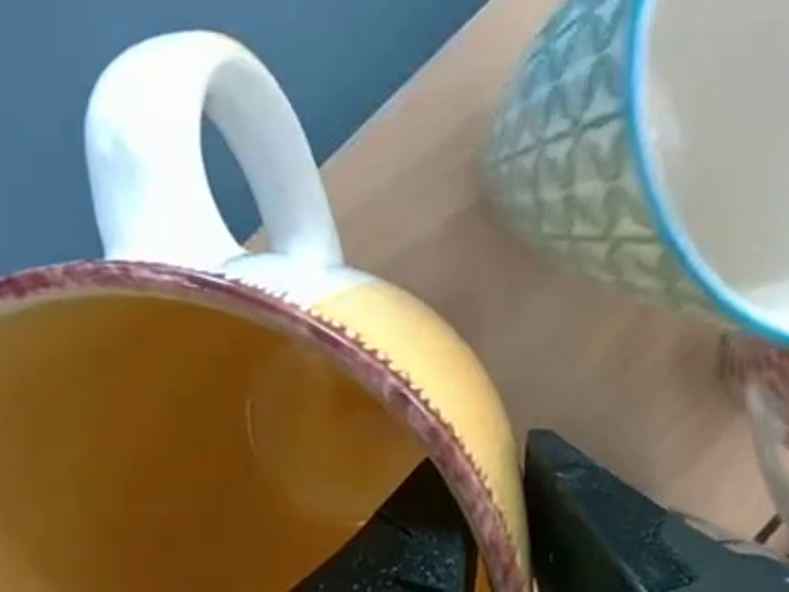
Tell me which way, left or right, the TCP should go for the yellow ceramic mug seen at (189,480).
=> The yellow ceramic mug seen at (189,480)? left.
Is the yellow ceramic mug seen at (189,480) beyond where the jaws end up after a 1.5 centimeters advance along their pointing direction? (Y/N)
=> Y
